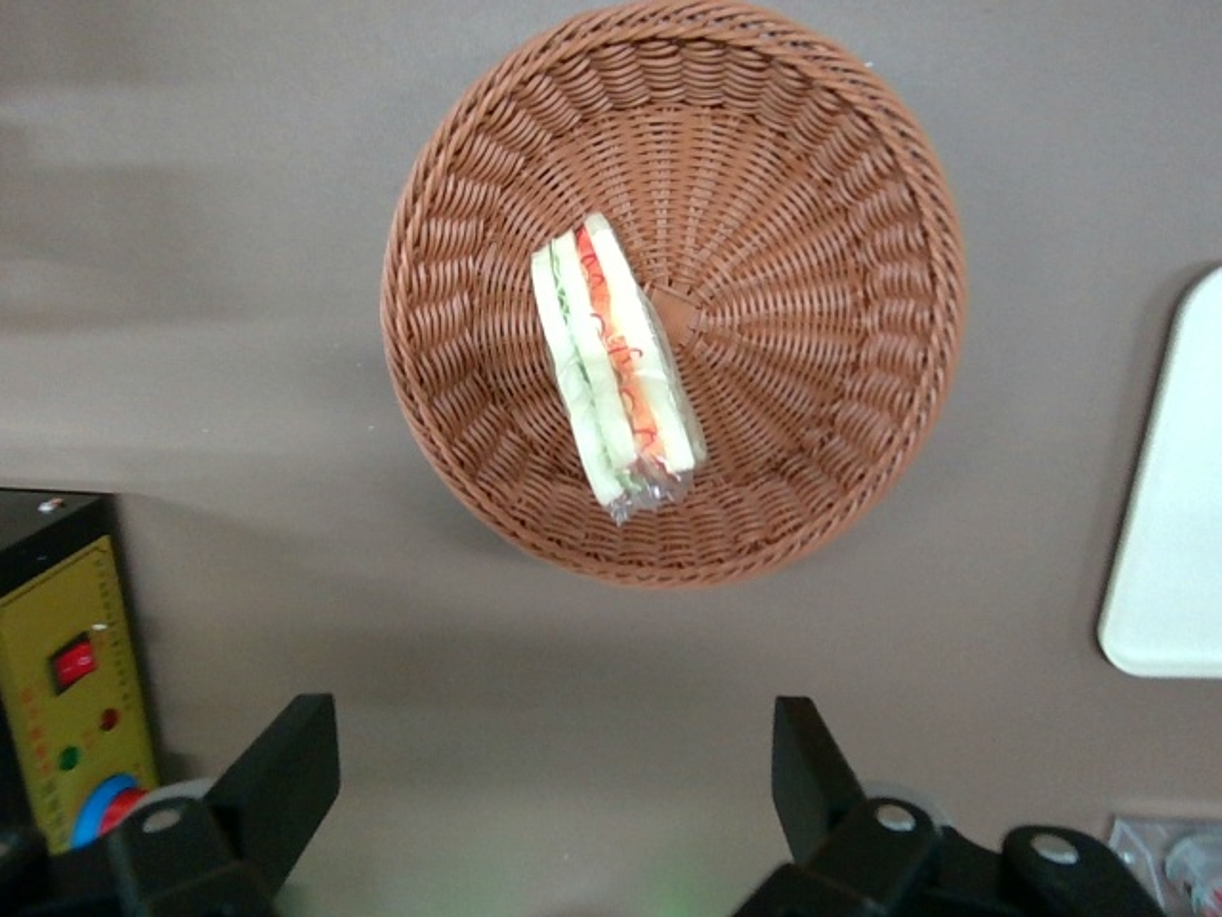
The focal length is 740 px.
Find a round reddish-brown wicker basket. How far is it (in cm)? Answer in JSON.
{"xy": [823, 230], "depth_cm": 39.4}
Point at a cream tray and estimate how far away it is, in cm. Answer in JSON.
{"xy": [1173, 556], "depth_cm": 46.4}
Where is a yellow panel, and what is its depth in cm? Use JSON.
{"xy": [79, 688], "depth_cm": 44.3}
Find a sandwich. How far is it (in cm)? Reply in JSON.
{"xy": [615, 371], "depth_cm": 33.8}
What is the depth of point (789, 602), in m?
0.484
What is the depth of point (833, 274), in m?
0.400
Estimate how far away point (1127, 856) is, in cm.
53.7
